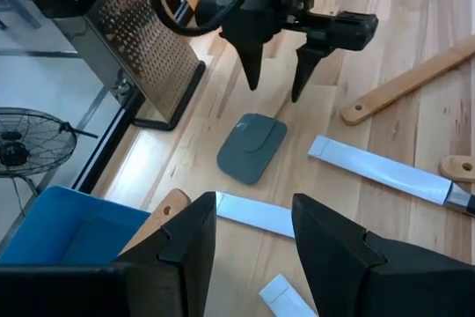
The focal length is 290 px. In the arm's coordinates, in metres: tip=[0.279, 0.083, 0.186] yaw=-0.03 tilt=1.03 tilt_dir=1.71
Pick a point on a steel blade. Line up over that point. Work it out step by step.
Steel blade: pixel (252, 214)
Where the gripper would land: (300, 304)
Gap right in the image ~ -0.038 m
Gap up in the image ~ 0.087 m
Image right, in the arm's axes = (cos(yaw), sin(yaw)) = (cos(-0.03), sin(-0.03)) = (1.000, -0.030)
Image up, in the arm's axes = (-sin(yaw), cos(yaw)) = (0.030, 1.000)
Move = gap right * image right + gap up * image up = -0.038 * (1.000, -0.030) + 0.087 * (0.030, 1.000) = (-0.035, 0.088) m
New position = tip + move = (0.279, 0.083) + (-0.035, 0.088) = (0.244, 0.171) m
Distance to move = sqrt((-0.035)**2 + 0.088**2) = 0.095 m
Lined up before moving (within 0.02 m)? 0.095 >= 0.02, so no
